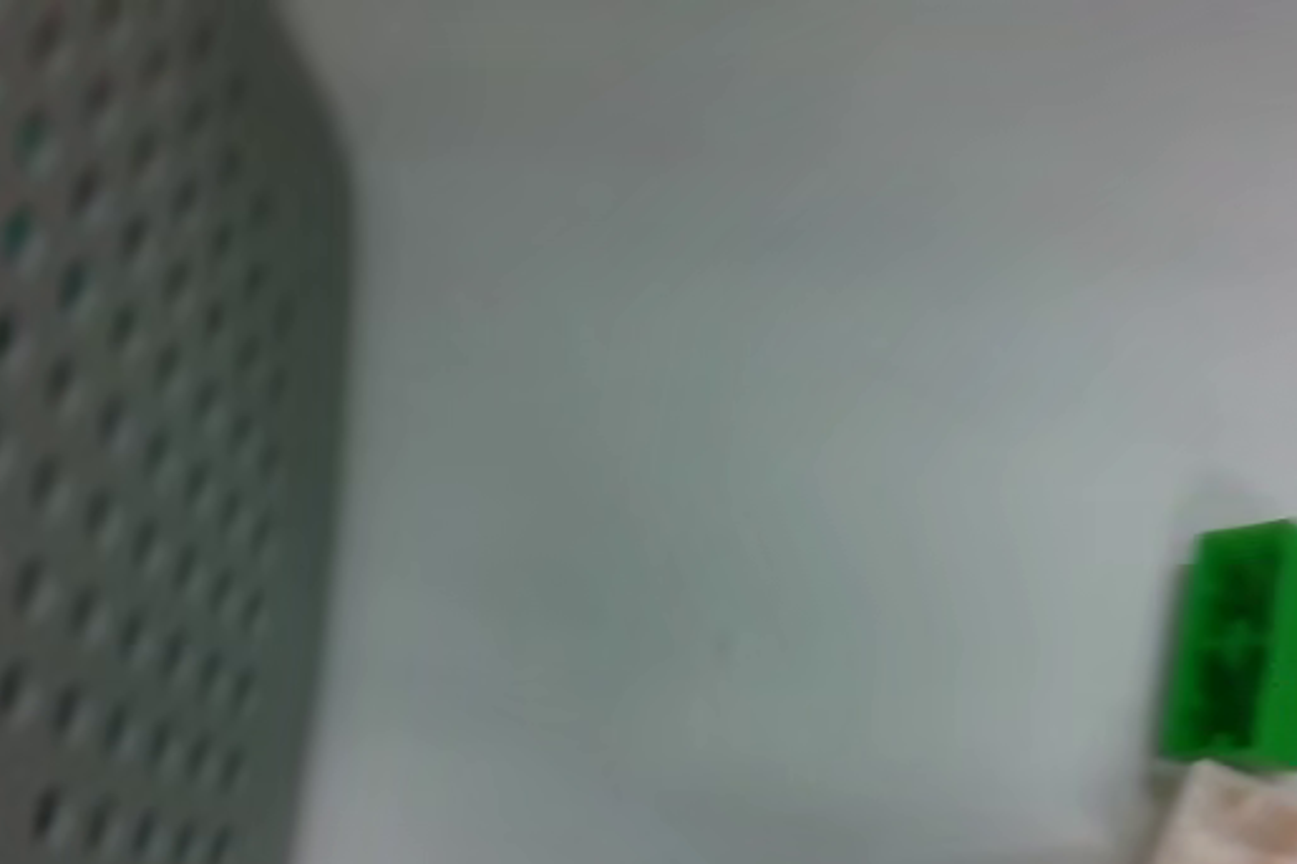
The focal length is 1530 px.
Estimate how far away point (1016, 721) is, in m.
0.211
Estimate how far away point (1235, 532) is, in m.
0.204
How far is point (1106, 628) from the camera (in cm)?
21.2
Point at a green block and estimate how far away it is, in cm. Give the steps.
Pixel: (1245, 643)
Edge pixels: (1228, 764), (1266, 523)
Span in pixels = sqrt((1266 - 1228)**2 + (764 - 523)**2) = 244 px
Actual span ~ 3.2 cm
Distance from the camera = focal length * actual span / span in pixels = 1530 * 3.2 / 244 = 20.1 cm
